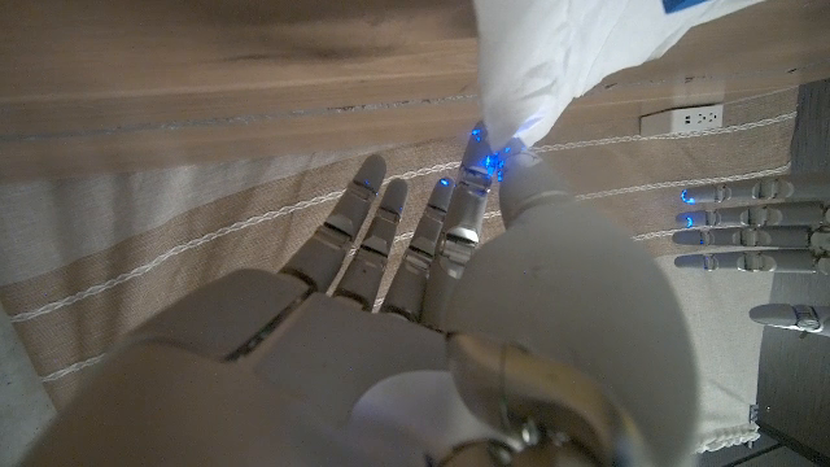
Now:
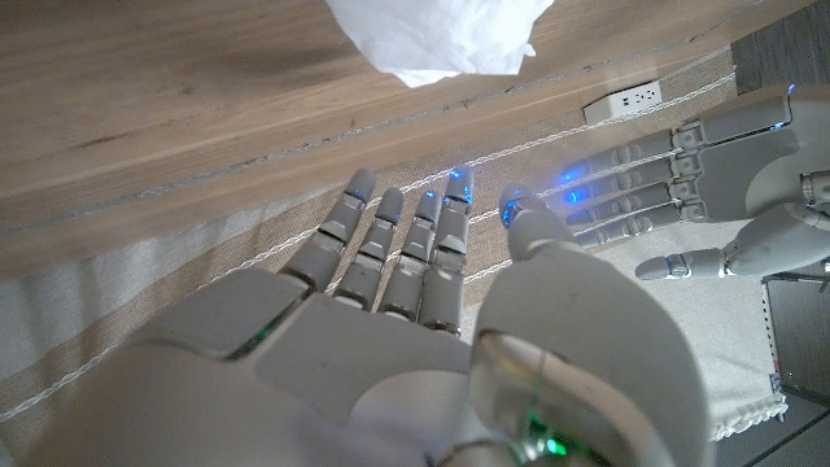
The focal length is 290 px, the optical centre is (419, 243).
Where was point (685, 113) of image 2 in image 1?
[737, 143]
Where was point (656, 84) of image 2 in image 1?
[720, 108]
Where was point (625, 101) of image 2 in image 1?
[687, 119]
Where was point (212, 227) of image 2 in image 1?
[255, 165]
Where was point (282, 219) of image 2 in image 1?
[326, 171]
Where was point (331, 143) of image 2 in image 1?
[420, 105]
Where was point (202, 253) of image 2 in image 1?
[243, 190]
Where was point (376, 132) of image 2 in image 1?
[464, 103]
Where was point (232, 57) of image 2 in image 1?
out of view
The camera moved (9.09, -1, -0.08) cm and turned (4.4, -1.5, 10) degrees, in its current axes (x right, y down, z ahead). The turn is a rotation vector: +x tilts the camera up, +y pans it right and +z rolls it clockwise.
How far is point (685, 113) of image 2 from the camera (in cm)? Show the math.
In image 1: (737, 143)
Lens distortion: small, but non-square pixels can throw off triangulation
Depth by eye ≈ 64.8 cm
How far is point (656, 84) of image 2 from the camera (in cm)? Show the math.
In image 1: (720, 108)
Lens distortion: small, but non-square pixels can throw off triangulation
Depth by eye ≈ 60.8 cm
